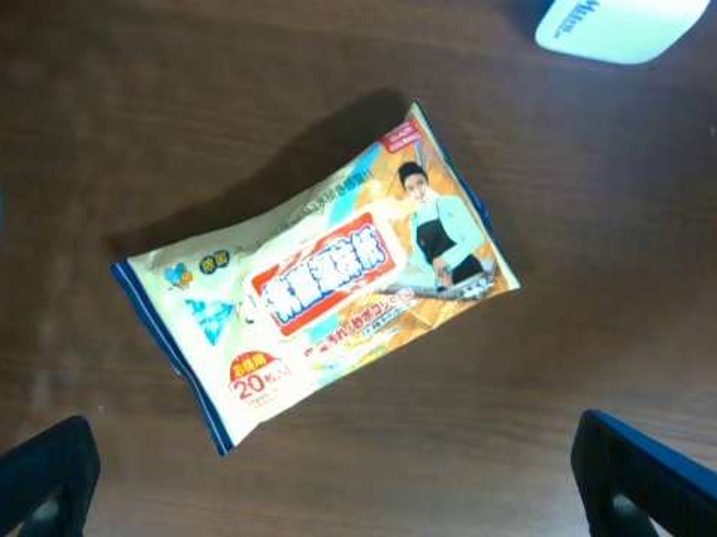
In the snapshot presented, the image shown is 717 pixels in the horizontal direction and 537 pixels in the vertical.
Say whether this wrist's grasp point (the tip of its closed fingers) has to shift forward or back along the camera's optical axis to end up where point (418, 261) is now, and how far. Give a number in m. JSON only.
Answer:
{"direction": "forward", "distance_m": 0.205}

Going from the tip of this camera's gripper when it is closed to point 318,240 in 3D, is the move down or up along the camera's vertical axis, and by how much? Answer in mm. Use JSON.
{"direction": "up", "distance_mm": 50}

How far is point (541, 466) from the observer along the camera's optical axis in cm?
33.7

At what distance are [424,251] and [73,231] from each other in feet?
0.768

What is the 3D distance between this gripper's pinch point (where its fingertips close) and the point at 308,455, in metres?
0.248

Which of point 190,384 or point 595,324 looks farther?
point 595,324

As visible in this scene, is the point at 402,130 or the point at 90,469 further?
the point at 402,130

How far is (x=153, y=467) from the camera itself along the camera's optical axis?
0.314 m

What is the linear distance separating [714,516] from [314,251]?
0.796ft

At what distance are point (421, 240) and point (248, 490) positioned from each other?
200 mm

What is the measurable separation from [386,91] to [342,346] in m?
0.182

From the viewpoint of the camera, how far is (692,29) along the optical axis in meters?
0.368

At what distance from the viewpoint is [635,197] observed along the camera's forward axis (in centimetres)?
35.6

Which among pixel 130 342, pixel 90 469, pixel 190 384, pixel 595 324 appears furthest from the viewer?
pixel 595 324

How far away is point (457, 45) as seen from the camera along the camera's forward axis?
35.2 cm

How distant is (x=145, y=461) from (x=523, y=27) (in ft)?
1.322

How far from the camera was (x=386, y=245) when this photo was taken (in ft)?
0.972

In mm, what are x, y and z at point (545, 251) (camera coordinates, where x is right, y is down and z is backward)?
(132, -12, -347)

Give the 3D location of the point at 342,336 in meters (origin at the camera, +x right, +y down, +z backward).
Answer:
(-0.010, 0.042, -0.301)

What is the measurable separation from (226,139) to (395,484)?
0.861 feet

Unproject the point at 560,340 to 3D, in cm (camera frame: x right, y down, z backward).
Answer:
(14.1, 5.1, -34.4)

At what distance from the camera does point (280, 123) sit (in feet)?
1.104

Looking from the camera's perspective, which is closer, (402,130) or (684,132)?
(402,130)

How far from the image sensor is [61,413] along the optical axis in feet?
1.018

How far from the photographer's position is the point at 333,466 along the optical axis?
325mm

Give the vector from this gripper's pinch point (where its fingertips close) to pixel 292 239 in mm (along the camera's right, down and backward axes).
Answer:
(-35, -51, -194)

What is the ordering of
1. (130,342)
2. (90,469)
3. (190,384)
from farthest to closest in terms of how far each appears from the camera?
1. (130,342)
2. (190,384)
3. (90,469)
